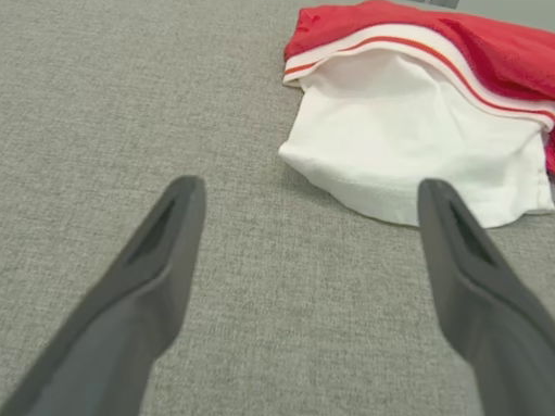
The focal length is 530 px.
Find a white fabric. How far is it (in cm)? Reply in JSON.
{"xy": [388, 130], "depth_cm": 23.2}
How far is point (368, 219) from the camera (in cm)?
22.1
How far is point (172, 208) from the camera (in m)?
0.095
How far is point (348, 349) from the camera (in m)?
0.179
